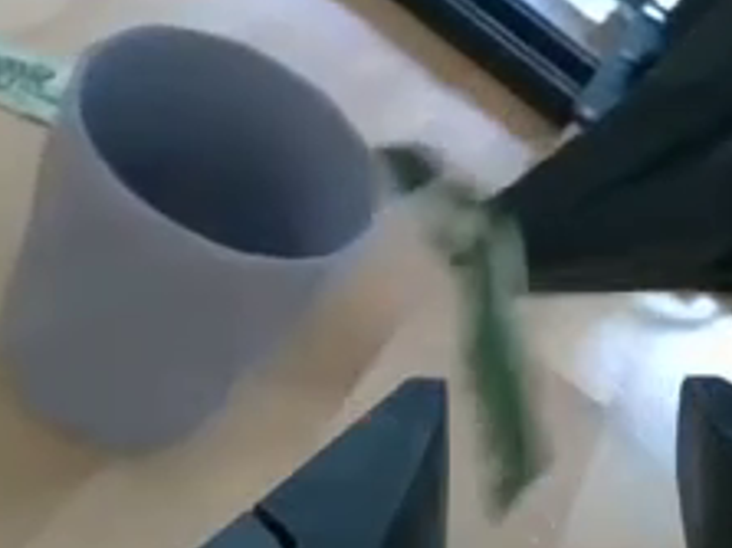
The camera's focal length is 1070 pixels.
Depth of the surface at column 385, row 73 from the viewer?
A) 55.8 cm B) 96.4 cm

A

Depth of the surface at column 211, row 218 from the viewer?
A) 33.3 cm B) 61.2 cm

A

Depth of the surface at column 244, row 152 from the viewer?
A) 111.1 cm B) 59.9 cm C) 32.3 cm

C

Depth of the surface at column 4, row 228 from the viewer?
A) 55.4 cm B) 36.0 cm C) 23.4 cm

B

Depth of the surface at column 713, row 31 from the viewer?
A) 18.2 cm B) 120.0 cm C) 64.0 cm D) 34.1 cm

A

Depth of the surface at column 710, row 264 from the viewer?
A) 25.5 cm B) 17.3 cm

B

